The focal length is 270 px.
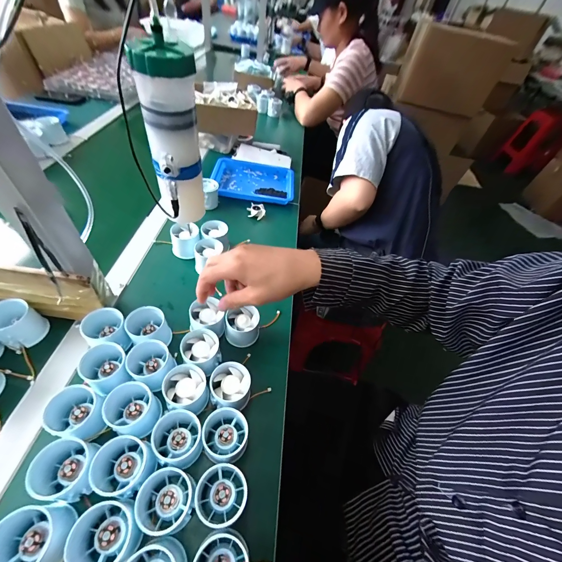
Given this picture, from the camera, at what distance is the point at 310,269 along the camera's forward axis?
317mm

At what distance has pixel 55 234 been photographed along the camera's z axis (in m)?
0.310

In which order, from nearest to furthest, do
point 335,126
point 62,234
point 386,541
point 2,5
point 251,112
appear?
1. point 2,5
2. point 62,234
3. point 386,541
4. point 251,112
5. point 335,126

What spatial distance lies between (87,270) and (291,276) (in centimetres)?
27.6

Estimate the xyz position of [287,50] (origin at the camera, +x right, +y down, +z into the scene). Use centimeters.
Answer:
(4.6, -166.7, 192.2)

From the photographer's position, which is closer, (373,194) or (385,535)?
(385,535)

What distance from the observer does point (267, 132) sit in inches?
45.35

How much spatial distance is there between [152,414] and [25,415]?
0.164 meters

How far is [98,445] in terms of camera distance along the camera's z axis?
31.9cm

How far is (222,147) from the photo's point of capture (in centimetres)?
85.2

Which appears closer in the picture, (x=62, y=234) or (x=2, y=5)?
(x=2, y=5)

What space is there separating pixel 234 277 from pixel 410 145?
63.5 centimetres

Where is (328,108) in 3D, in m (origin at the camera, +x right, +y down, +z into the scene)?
(0.210, -0.764, 1.174)

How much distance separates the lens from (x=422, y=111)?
208.4cm

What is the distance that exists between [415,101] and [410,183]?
1.614 m

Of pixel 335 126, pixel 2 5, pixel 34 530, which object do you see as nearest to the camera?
pixel 2 5

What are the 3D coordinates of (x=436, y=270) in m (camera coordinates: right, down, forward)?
(0.228, -0.016, 0.388)

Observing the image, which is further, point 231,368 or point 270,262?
point 231,368

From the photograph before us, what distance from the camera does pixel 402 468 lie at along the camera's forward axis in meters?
0.440

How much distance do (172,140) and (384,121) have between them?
588 millimetres

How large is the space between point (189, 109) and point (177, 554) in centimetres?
45.5

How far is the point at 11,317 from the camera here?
14.86 inches

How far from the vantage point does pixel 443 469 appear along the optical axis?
16.09 inches
